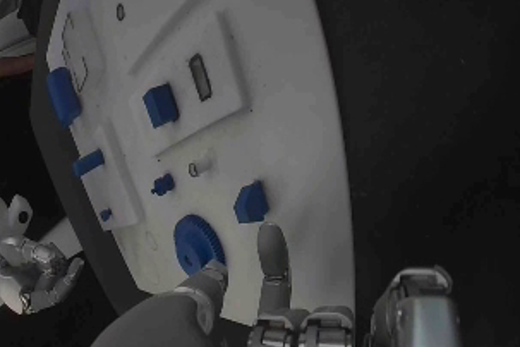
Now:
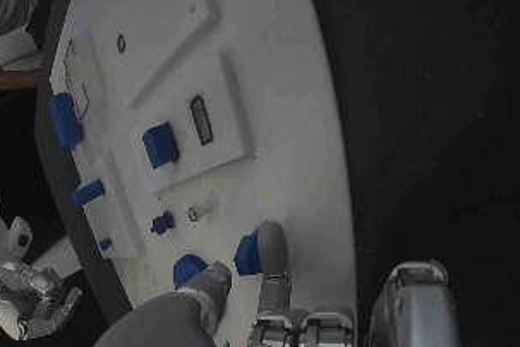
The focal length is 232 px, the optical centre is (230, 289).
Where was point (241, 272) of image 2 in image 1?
[240, 220]
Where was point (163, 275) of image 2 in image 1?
[164, 240]
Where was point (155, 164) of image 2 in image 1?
[155, 123]
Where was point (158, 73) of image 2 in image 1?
[158, 37]
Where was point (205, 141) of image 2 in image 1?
[204, 98]
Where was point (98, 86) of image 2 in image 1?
[97, 57]
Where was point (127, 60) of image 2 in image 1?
[126, 28]
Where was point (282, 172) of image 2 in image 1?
[278, 122]
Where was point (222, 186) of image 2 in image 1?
[221, 141]
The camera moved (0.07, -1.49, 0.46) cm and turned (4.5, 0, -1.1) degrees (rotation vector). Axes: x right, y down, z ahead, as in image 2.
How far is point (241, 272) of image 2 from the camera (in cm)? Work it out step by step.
In image 1: (240, 220)
Lens distortion: too large to triangulate
Depth: about 13.7 cm
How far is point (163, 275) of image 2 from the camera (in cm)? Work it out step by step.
In image 1: (164, 240)
Lens distortion: too large to triangulate
Depth: about 26.4 cm
